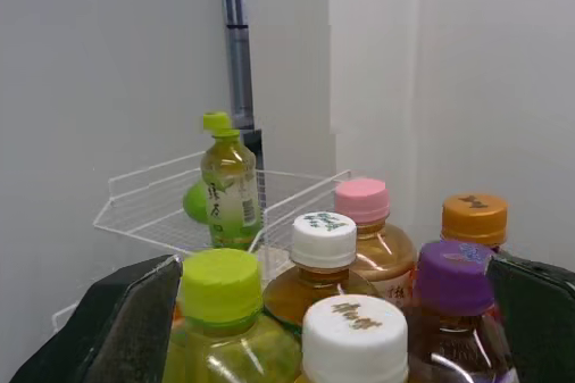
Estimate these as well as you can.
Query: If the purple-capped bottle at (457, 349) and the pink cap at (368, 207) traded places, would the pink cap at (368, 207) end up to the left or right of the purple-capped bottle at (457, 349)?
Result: right
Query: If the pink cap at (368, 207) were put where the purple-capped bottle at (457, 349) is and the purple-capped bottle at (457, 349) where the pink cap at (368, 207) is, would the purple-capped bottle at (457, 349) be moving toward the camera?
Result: no
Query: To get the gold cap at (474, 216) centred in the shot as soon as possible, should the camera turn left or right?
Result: right
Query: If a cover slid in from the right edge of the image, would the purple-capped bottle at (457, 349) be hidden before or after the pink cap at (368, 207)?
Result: before
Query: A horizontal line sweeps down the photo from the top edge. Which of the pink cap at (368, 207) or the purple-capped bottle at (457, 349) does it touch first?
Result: the pink cap
